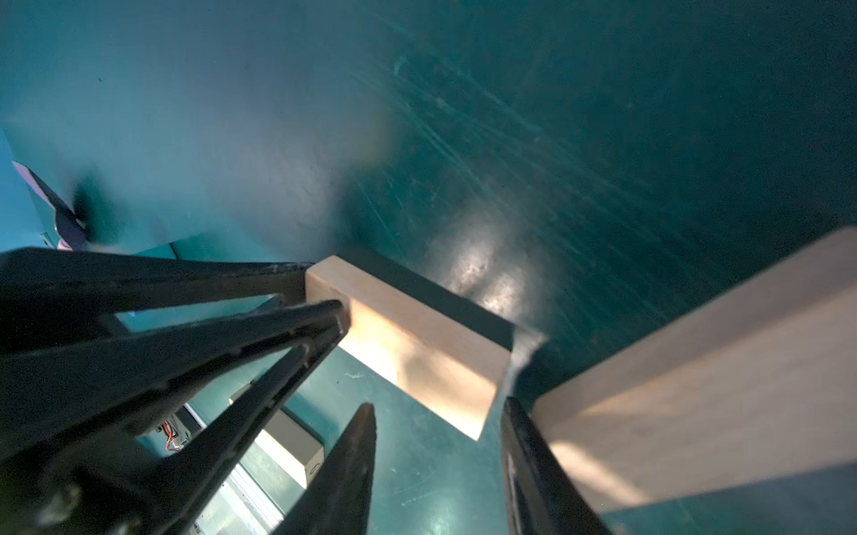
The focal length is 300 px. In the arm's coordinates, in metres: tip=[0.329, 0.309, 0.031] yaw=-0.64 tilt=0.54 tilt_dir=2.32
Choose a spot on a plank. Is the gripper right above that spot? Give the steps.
Plank: at (724, 404)
Where the gripper would land: (434, 406)
Gap right in the image ≈ 0.062 m
Gap up in the image ≈ 0.035 m
Image right, in the arm's axes = (cos(yaw), sin(yaw)) = (cos(-0.64), sin(-0.64)) = (0.802, -0.597)
Image up, in the arm's axes = (-sin(yaw), cos(yaw)) = (0.597, 0.802)
Move = gap right × image right + gap up × image up = 0.062 × (0.802, -0.597) + 0.035 × (0.597, 0.802) = (0.071, -0.009) m
Target = tip + move = (0.329, 0.309) + (0.071, -0.009) = (0.400, 0.300) m
Distance to move = √(0.071² + (-0.009)²) = 0.072 m
Lined up (within 0.02 m)? 0.072 ≥ 0.02, so no
